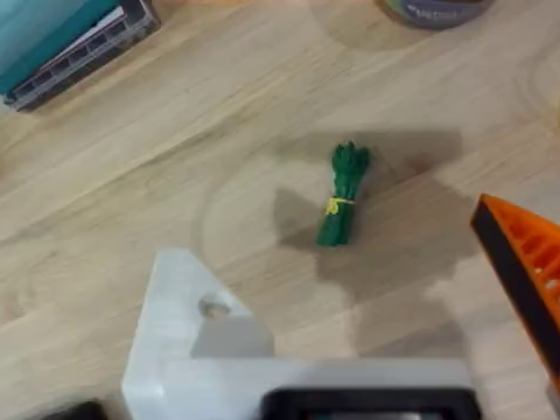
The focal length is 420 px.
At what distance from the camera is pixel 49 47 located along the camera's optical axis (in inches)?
18.22

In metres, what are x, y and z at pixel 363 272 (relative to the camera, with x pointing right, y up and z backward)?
(0.083, -0.062, -0.426)

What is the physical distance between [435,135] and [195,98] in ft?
0.838

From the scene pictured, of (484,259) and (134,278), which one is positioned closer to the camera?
(484,259)

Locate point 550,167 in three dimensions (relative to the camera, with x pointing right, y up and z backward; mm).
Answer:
(253, 40, -405)

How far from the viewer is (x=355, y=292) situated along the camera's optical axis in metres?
0.425

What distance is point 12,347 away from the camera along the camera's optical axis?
48.6cm

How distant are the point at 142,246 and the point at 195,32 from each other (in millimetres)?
245

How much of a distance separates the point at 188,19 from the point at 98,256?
0.932 feet

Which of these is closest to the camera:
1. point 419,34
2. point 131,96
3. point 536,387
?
point 536,387

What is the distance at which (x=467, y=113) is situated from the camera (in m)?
0.421

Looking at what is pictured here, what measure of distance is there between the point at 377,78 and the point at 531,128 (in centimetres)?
15.3

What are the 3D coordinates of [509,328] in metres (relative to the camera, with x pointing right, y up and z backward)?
(0.214, -0.111, -0.401)

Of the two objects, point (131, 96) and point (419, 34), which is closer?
point (419, 34)

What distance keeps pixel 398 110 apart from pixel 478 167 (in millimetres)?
95

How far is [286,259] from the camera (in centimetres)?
43.9

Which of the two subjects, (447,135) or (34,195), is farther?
(34,195)

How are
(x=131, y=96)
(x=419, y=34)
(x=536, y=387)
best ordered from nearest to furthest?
(x=536, y=387) → (x=419, y=34) → (x=131, y=96)

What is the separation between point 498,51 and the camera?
0.420m

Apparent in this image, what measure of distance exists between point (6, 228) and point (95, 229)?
116 mm

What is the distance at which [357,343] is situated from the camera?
421 millimetres

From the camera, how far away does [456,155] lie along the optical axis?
0.419m

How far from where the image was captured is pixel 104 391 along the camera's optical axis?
0.461m
